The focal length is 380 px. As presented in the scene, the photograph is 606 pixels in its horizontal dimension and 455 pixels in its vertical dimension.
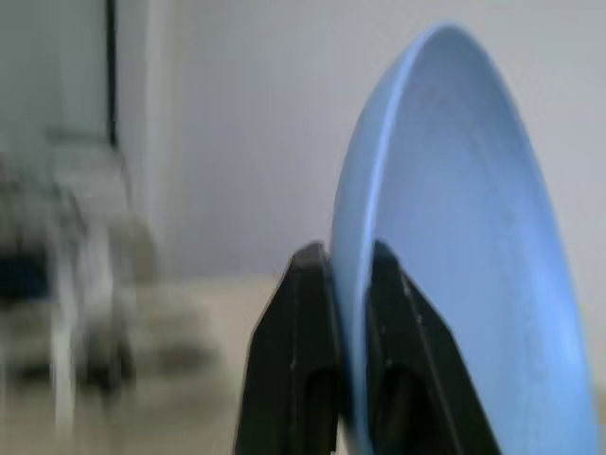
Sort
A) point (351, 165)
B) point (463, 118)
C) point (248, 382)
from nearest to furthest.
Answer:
point (248, 382) → point (351, 165) → point (463, 118)

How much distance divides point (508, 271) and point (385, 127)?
0.505ft

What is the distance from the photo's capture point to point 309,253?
0.246 feet

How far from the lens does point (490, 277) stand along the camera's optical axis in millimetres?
187

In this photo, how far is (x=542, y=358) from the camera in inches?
7.48

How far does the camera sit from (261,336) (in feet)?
0.205

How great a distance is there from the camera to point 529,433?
0.555ft

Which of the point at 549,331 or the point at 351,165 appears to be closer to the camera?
the point at 351,165

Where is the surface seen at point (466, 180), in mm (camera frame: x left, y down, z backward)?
(-77, -21, -171)

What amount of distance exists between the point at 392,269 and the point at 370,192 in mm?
15

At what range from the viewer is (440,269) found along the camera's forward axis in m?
0.157

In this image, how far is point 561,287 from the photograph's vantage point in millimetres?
198

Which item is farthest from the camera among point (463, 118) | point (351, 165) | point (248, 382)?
point (463, 118)

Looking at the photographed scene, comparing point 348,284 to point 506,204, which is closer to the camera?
point 348,284

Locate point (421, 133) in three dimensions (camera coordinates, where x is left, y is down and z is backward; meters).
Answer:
(-0.046, -0.035, -0.140)

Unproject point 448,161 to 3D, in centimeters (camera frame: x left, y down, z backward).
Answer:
(-6.4, -2.8, -15.9)

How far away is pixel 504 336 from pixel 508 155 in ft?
0.301

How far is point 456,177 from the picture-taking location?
0.543ft

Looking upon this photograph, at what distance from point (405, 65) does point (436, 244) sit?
0.282 ft

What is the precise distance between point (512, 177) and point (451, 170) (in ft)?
0.169

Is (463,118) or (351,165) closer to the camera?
(351,165)

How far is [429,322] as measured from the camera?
65mm
